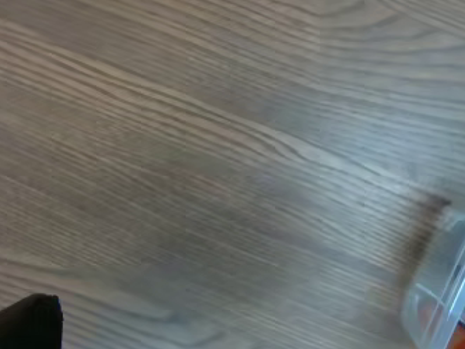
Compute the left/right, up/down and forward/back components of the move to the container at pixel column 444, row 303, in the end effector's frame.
10.1 centimetres to the right, 12.3 centimetres down, 13.4 centimetres forward.
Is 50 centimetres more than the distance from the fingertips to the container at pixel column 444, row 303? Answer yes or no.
Yes.
